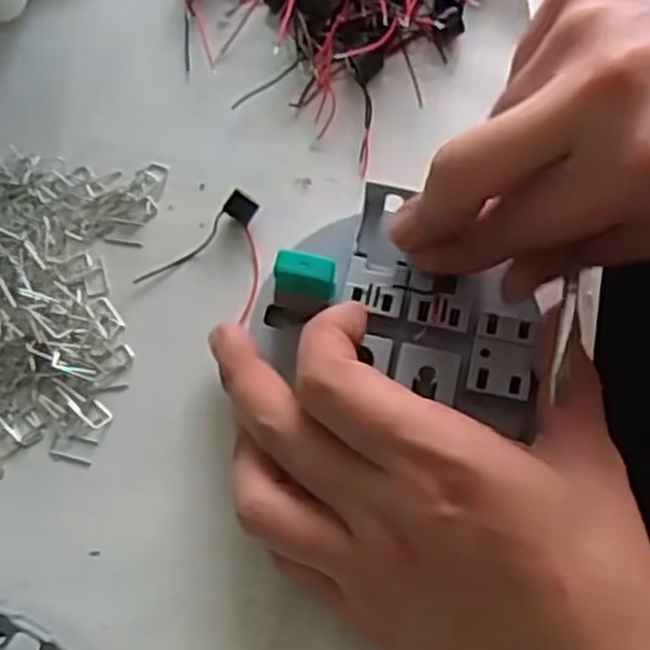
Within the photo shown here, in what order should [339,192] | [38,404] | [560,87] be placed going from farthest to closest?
[339,192], [38,404], [560,87]

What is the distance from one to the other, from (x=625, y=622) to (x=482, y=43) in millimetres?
237

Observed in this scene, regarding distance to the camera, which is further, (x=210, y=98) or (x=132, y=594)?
(x=210, y=98)

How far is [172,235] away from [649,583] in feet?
0.678

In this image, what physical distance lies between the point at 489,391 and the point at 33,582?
16.5cm

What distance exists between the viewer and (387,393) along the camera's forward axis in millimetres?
234

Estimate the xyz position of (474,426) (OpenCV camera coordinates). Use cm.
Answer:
(4.3, 2.9, 23.0)

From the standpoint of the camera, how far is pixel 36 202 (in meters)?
0.320

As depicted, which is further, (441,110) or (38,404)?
(441,110)

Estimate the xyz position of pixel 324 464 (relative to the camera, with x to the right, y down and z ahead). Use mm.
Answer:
(0, 42, 240)

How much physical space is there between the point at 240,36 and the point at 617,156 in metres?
0.186

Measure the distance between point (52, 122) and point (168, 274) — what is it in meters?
0.081

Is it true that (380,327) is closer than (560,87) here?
No

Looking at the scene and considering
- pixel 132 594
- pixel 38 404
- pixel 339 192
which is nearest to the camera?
pixel 132 594

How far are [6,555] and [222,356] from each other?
0.099 meters

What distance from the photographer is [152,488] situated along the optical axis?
0.281 meters

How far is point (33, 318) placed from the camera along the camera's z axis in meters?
0.298

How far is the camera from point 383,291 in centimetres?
28.7

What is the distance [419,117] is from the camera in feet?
1.076

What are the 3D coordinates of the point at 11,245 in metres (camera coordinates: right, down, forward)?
(-0.118, -0.029, 0.312)

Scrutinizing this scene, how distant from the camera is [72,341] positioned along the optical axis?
29.7 centimetres

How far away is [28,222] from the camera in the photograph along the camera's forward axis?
1.039 feet

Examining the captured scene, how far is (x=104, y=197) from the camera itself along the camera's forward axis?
1.056ft
